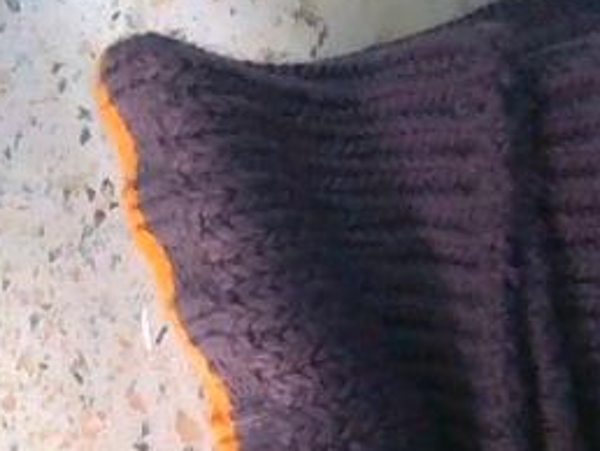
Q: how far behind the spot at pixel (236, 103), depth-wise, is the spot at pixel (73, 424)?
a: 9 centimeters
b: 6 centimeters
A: b: 6 centimeters
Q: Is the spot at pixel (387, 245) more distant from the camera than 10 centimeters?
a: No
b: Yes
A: a: No
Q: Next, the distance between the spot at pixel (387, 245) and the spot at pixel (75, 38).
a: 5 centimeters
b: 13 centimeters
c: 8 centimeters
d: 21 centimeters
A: c: 8 centimeters
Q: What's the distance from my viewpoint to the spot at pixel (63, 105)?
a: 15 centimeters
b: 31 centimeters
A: a: 15 centimeters
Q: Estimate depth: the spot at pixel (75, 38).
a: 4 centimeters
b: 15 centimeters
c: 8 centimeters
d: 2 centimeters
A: b: 15 centimeters
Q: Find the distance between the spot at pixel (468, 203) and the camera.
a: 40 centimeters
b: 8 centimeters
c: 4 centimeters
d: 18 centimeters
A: b: 8 centimeters
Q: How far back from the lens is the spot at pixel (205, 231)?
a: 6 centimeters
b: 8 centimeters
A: b: 8 centimeters
